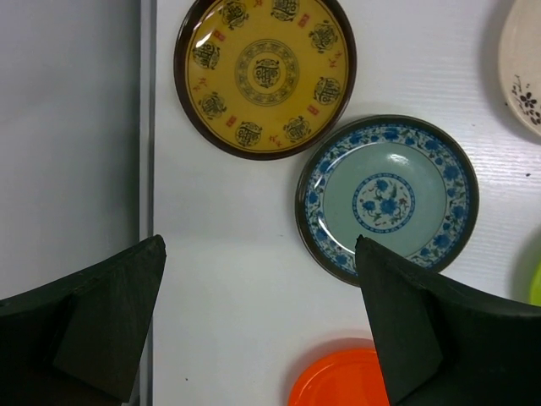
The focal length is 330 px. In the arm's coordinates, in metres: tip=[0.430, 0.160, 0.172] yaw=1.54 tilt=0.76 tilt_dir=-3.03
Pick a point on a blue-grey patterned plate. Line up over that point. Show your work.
Blue-grey patterned plate: pixel (391, 181)
Where the gripper would land: (289, 203)
Offset right in the image ≈ 0.089 m
Offset up in the image ≈ 0.020 m
Image right, in the arm's axes = (cos(yaw), sin(yaw)) = (cos(1.54), sin(1.54)) = (0.031, 1.000)
Image up, in the arm's axes = (-sin(yaw), cos(yaw)) = (-1.000, 0.031)
Move = offset right × image right + offset up × image up = 0.089 × (0.031, 1.000) + 0.020 × (-1.000, 0.031) = (-0.017, 0.090) m
New position = tip + move = (0.430, 0.160) + (-0.017, 0.090) = (0.413, 0.250) m
Distance to move = √((-0.017)² + 0.090²) = 0.092 m
Lined up already (within 0.02 m)? 0.092 ≥ 0.02, so no
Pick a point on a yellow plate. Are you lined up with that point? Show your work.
Yellow plate: pixel (265, 68)
Where the gripper would land: (289, 203)
Offset right in the image ≈ -0.018 m
Offset up in the image ≈ 0.118 m
Image right, in the arm's axes = (cos(yaw), sin(yaw)) = (cos(1.54), sin(1.54)) = (0.031, 1.000)
Image up, in the arm's axes = (-sin(yaw), cos(yaw)) = (-1.000, 0.031)
Move = offset right × image right + offset up × image up = -0.018 × (0.031, 1.000) + 0.118 × (-1.000, 0.031) = (-0.119, -0.014) m
New position = tip + move = (0.430, 0.160) + (-0.119, -0.014) = (0.311, 0.146) m
Distance to move = √((-0.119)² + (-0.014)²) = 0.120 m
Lined up (within 0.02 m)? 0.120 ≥ 0.02, so no
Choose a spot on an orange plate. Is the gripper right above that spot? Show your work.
Orange plate: pixel (347, 378)
Where the gripper would land: (289, 203)
Offset right in the image ≈ 0.055 m
Offset up in the image ≈ -0.175 m
Image right, in the arm's axes = (cos(yaw), sin(yaw)) = (cos(1.54), sin(1.54)) = (0.031, 1.000)
Image up, in the arm's axes = (-sin(yaw), cos(yaw)) = (-1.000, 0.031)
Move = offset right × image right + offset up × image up = 0.055 × (0.031, 1.000) + (-0.175) × (-1.000, 0.031) = (0.177, 0.050) m
New position = tip + move = (0.430, 0.160) + (0.177, 0.050) = (0.607, 0.210) m
Distance to move = √(0.177² + 0.050²) = 0.184 m
Lined up (within 0.02 m)? 0.184 ≥ 0.02, so no
